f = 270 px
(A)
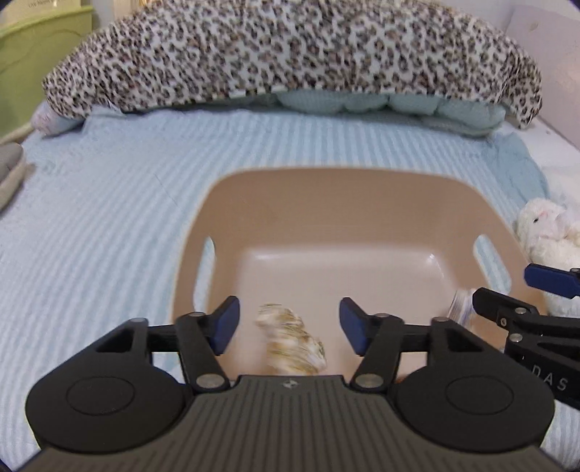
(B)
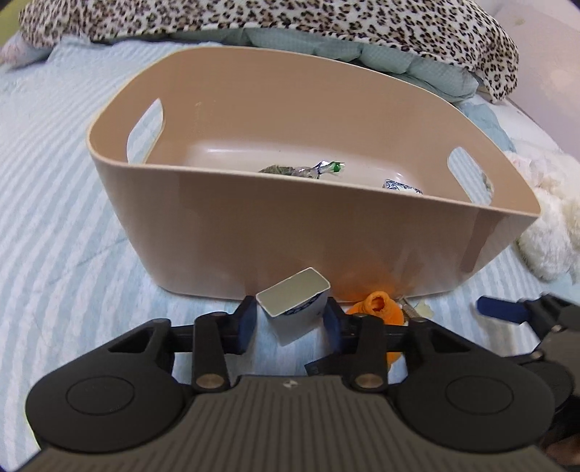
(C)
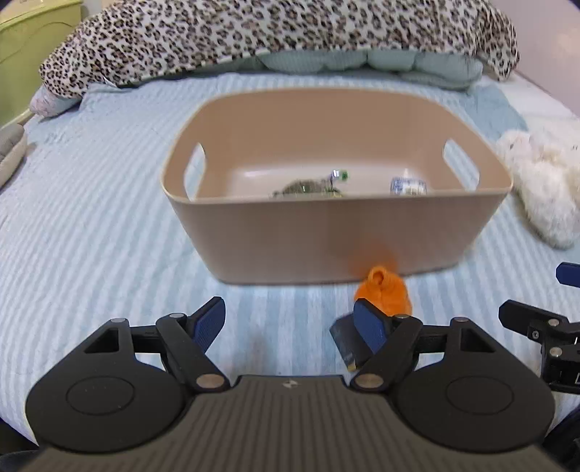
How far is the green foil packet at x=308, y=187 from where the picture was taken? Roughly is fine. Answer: 30cm
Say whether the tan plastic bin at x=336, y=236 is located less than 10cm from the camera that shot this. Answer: No
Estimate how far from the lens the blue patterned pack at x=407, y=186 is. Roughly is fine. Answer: 31cm
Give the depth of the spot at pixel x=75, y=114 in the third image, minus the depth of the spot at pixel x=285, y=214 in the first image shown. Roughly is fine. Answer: 25cm
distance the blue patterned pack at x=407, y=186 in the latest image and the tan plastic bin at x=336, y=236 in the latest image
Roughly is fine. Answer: 18cm
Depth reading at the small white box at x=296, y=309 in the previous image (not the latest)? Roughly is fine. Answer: 12cm
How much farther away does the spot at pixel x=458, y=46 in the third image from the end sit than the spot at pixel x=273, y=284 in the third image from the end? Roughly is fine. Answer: 14cm
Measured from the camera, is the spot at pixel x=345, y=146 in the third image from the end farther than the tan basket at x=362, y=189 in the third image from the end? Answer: Yes
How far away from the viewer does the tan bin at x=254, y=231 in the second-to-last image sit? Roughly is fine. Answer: 11cm
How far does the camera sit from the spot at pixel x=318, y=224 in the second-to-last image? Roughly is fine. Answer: 11cm
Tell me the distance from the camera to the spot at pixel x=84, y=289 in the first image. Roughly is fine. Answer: 27cm
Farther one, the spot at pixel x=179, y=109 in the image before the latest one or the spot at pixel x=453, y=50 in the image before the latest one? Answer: The spot at pixel x=453, y=50 in the image before the latest one
